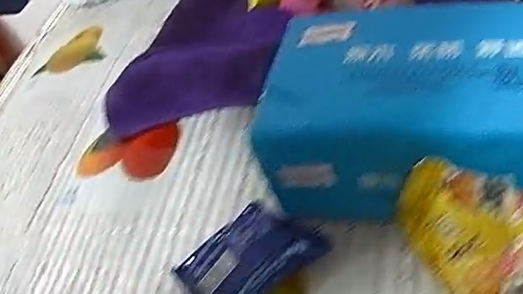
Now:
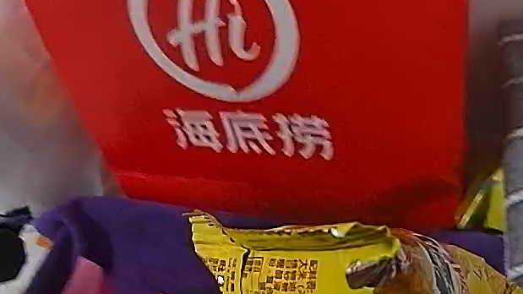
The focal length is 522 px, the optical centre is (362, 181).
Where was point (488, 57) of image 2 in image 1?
out of view
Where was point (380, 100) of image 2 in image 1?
out of view
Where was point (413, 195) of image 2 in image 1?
out of view
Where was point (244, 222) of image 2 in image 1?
out of view
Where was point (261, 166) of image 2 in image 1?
out of view
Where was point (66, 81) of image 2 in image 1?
out of view
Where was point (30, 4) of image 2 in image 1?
out of view
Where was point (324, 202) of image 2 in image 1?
out of view
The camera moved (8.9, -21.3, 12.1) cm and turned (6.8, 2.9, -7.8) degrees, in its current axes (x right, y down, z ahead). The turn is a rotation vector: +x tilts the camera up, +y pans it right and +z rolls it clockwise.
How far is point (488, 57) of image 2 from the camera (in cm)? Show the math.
In image 1: out of view, so can't triangulate
Depth by eye ~ 34.4 cm
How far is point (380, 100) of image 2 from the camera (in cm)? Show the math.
In image 1: out of view, so can't triangulate
Depth by eye ~ 23.7 cm
